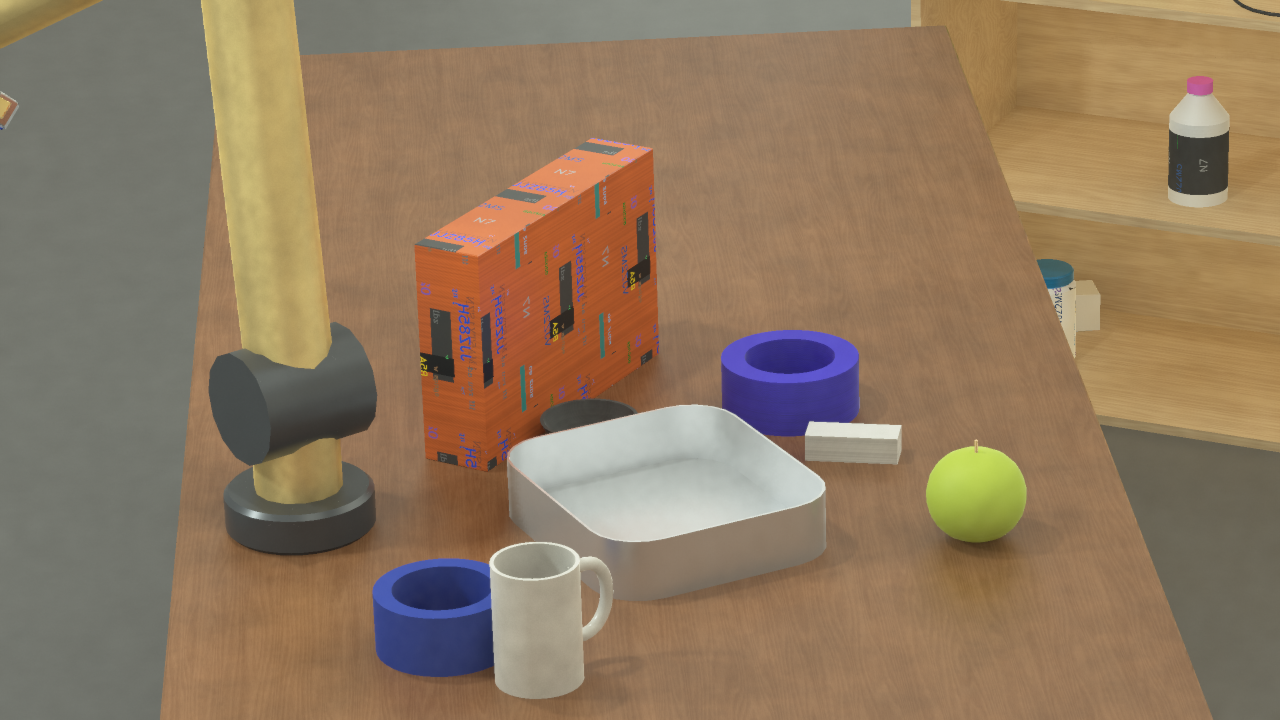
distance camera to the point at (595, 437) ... 3.59 m
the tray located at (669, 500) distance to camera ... 3.56 m
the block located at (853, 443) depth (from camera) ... 3.62 m
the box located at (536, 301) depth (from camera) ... 3.65 m
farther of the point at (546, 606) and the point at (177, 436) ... The point at (177, 436)
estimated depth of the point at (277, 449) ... 3.46 m
